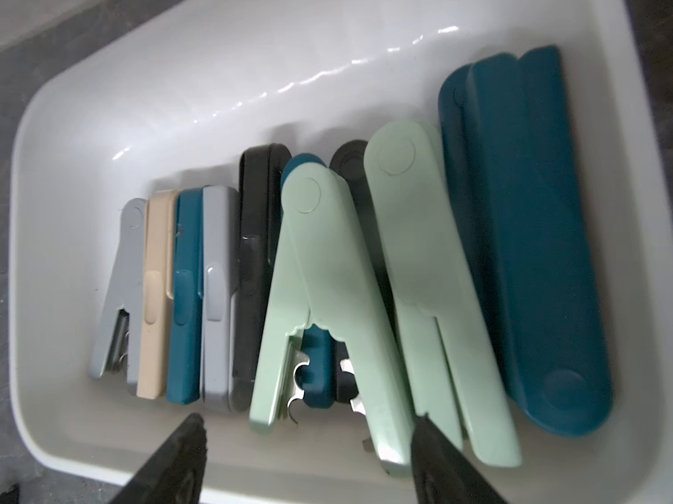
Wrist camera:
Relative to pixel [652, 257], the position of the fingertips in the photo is lower.
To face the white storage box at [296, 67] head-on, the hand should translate 1.2 centimetres left and 10.3 centimetres up.
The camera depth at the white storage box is 19.6 centimetres.
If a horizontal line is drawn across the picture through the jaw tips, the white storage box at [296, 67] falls above it.
